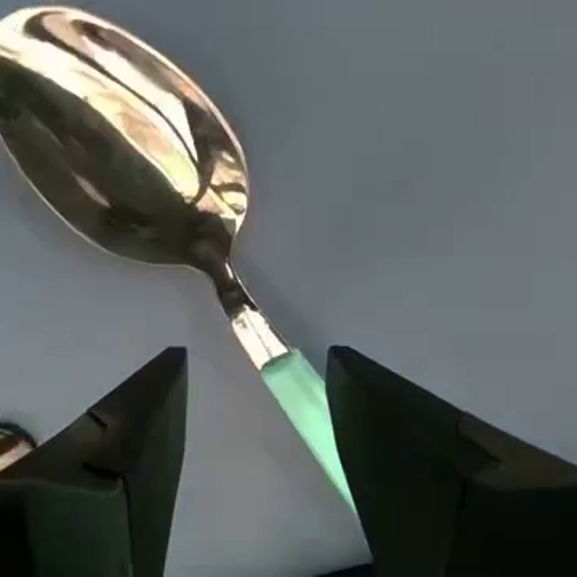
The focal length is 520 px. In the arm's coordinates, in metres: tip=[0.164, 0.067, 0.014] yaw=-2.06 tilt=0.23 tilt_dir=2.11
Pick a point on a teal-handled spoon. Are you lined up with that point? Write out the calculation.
Teal-handled spoon: pixel (119, 137)
Spot straight below the gripper: (274, 315)
Gap right in the picture ~ -0.033 m
Gap up in the picture ~ 0.043 m
Picture right, in the arm's axes = (cos(yaw), sin(yaw)) = (cos(-2.06), sin(-2.06)) = (-0.470, -0.883)
Picture up, in the arm's axes = (-sin(yaw), cos(yaw)) = (0.883, -0.470)
Move = gap right * picture right + gap up * picture up = -0.033 * (-0.470, -0.883) + 0.043 * (0.883, -0.470) = (0.053, 0.009) m
Goal = tip + move = (0.164, 0.067) + (0.053, 0.009) = (0.217, 0.076) m
Length of the move = sqrt(0.053**2 + 0.009**2) = 0.054 m
Lined up (within 0.02 m)? 0.054 >= 0.02, so no
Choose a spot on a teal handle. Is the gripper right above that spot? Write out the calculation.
Teal handle: pixel (295, 393)
Spot straight below the gripper: (274, 315)
Gap right in the picture ~ 0.007 m
Gap up in the picture ~ -0.021 m
Picture right, in the arm's axes = (cos(yaw), sin(yaw)) = (cos(-2.06), sin(-2.06)) = (-0.470, -0.883)
Picture up, in the arm's axes = (-sin(yaw), cos(yaw)) = (0.883, -0.470)
Move = gap right * picture right + gap up * picture up = 0.007 * (-0.470, -0.883) + (-0.021) * (0.883, -0.470) = (-0.022, 0.004) m
Goal = tip + move = (0.164, 0.067) + (-0.022, 0.004) = (0.142, 0.071) m
Length of the move = sqrt((-0.022)**2 + 0.004**2) = 0.022 m
Lined up (within 0.02 m)? 0.022 >= 0.02, so no
